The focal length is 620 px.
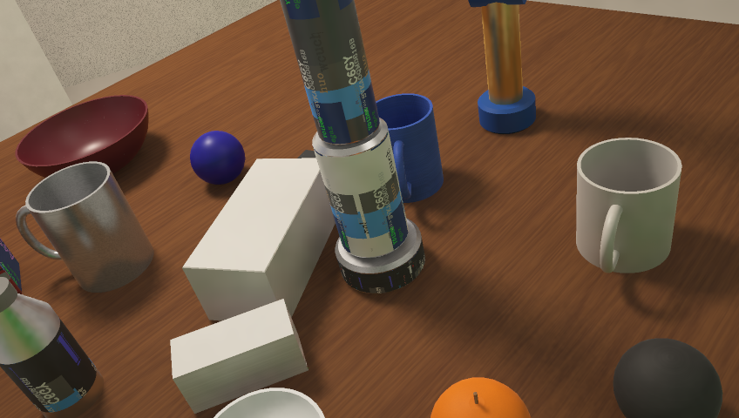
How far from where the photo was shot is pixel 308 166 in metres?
0.653

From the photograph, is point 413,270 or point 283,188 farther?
point 283,188

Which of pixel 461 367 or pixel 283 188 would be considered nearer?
pixel 461 367

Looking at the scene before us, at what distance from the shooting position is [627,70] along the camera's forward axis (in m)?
0.822

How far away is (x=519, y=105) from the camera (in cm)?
73.8

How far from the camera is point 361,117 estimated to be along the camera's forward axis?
0.491 meters

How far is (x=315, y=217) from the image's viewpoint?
635mm

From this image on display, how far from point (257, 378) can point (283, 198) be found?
0.180 meters

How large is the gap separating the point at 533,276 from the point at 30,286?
0.555 meters

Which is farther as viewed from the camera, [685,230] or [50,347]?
[685,230]

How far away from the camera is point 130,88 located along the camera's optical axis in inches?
43.76

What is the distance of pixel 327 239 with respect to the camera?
0.665m

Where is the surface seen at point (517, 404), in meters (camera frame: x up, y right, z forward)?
(-0.129, 0.097, 0.407)

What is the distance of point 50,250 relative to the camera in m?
0.690

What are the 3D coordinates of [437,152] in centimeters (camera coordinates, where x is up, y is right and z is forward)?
(6.1, 7.4, 67.6)

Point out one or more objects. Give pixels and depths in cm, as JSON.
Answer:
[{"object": "block", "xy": [237, 356], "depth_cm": 49.9}, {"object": "mug", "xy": [413, 144], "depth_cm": 64.5}, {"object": "box", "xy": [263, 239], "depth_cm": 56.9}]

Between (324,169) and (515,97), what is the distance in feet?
1.052

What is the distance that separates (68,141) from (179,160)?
196mm
